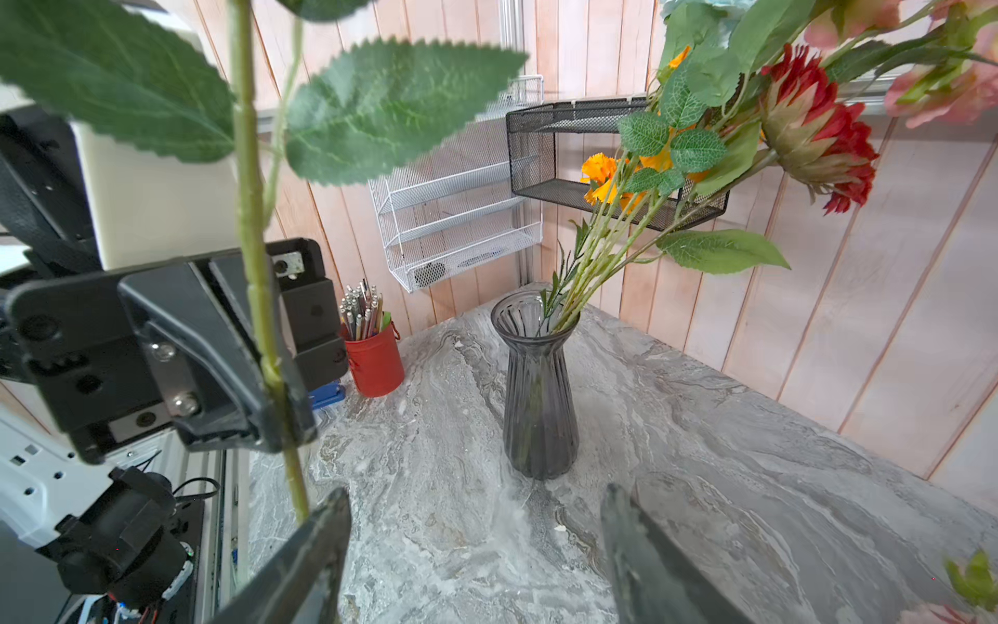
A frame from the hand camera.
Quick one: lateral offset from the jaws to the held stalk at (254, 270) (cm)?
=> left: 5.7
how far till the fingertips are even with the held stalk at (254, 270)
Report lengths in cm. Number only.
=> 2.0
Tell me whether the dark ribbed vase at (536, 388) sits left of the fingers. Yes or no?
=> No.
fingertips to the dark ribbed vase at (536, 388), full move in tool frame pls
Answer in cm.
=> right: 6.3 / down: 16.8 / forward: 25.7
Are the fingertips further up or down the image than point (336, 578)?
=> Up.
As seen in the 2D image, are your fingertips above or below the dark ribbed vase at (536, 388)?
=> Below.
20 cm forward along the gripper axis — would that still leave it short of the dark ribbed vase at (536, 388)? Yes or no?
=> Yes.
